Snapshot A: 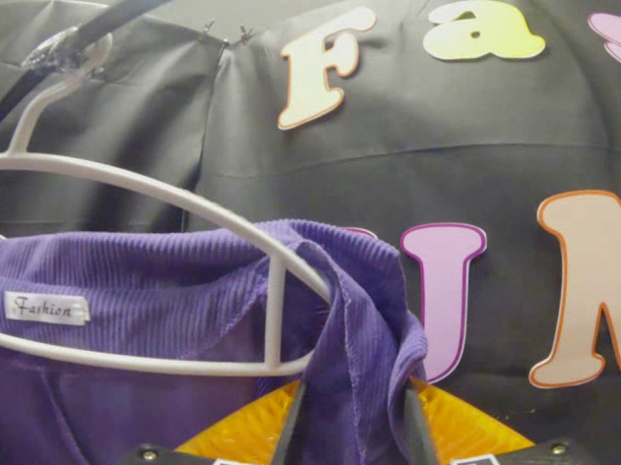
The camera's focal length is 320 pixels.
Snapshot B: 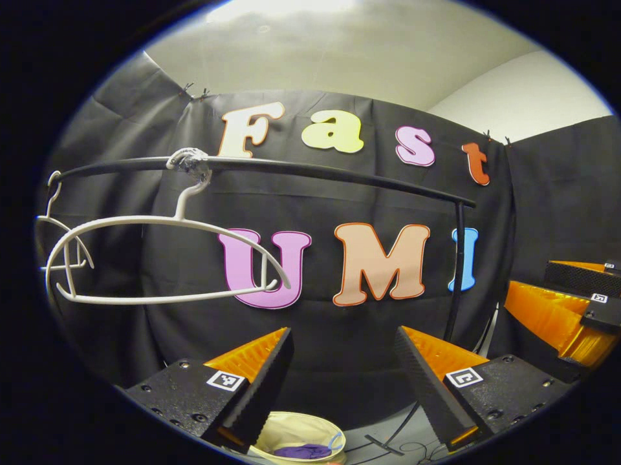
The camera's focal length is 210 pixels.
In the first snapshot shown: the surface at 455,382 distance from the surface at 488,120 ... 448 mm.
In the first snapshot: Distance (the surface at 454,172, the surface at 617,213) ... 247 mm.
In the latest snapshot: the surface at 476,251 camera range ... 589 mm.
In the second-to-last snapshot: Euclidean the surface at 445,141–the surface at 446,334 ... 325 mm.
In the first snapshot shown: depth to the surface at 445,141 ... 429 mm.
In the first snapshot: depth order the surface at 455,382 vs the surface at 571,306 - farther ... The surface at 455,382.
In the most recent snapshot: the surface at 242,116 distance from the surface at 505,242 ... 1198 mm.
